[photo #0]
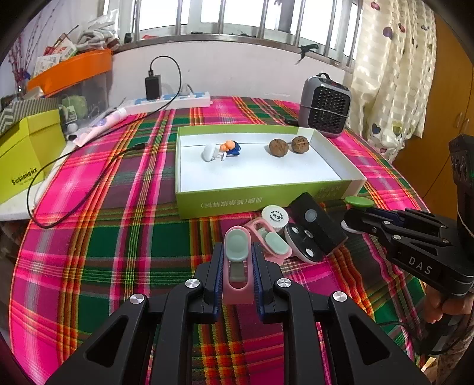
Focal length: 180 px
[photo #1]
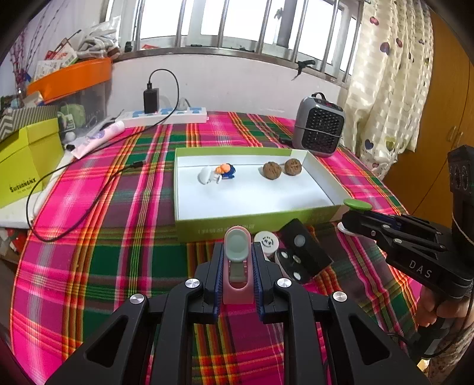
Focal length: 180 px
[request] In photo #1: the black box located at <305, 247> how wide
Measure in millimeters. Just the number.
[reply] 26
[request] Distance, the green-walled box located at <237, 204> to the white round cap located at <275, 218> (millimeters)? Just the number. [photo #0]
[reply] 38
